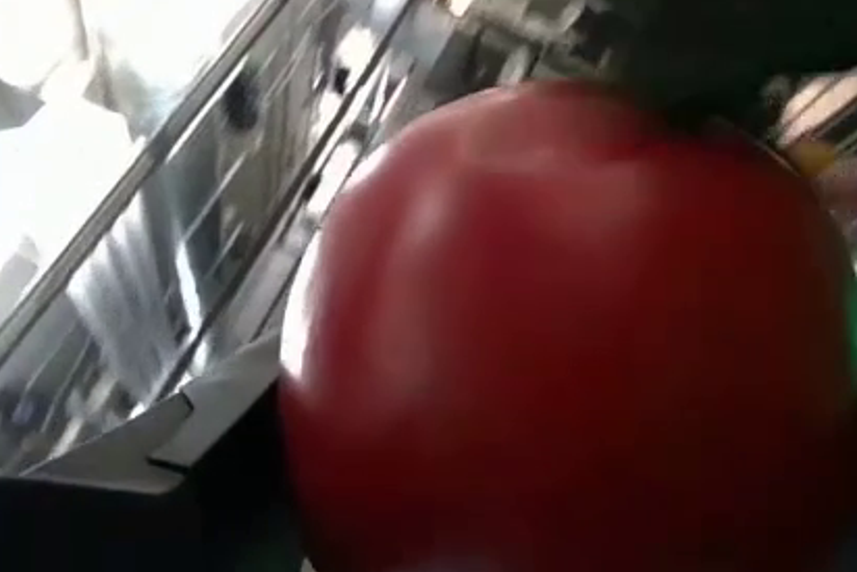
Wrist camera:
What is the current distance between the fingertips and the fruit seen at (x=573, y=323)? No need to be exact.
53 millimetres
